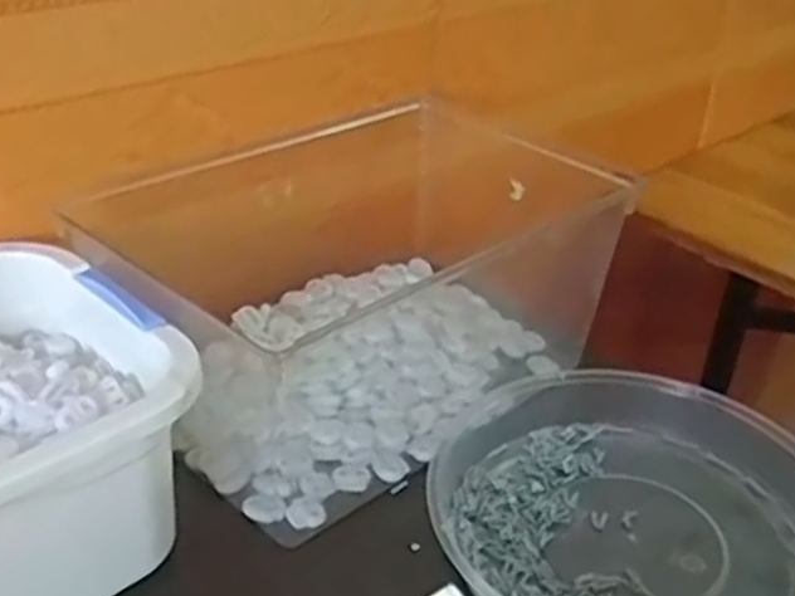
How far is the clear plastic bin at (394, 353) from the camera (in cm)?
61.0
